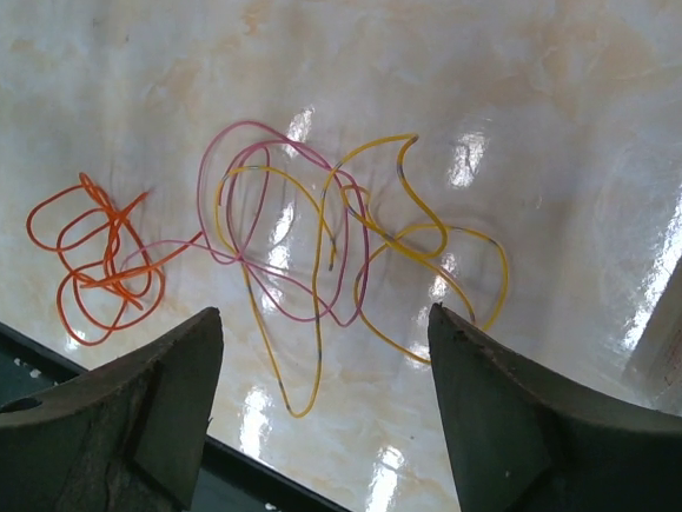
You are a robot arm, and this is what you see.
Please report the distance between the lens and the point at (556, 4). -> around 14.8 centimeters
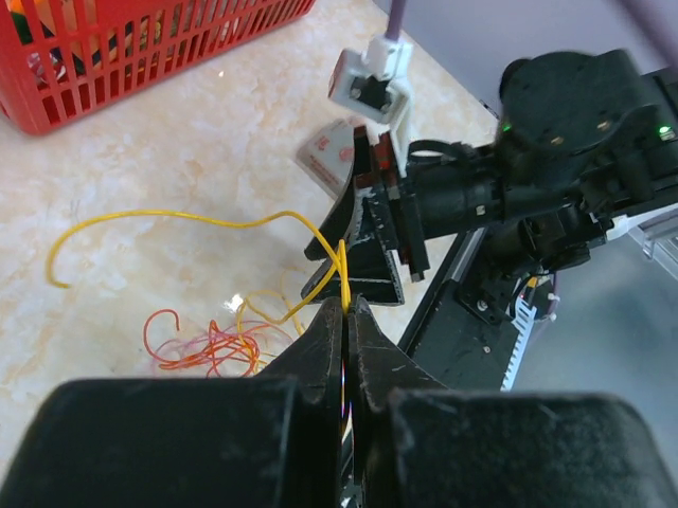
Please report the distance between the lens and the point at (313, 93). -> around 51.6 centimeters
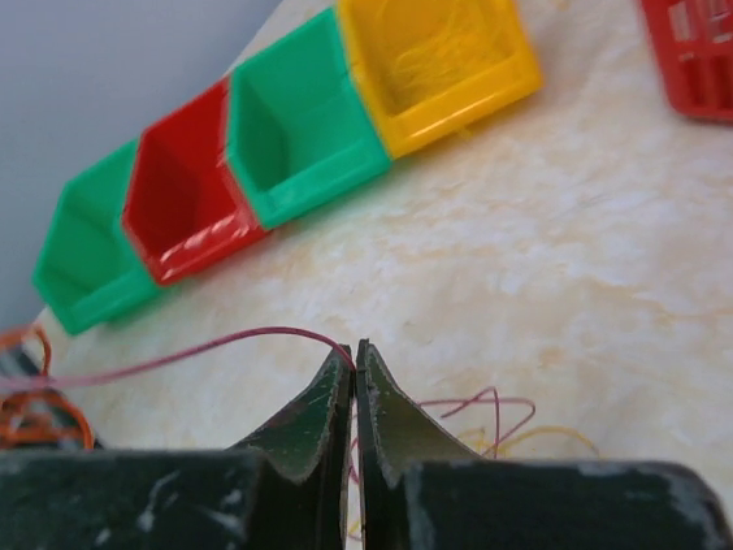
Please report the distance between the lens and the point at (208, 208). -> around 54.3 centimeters
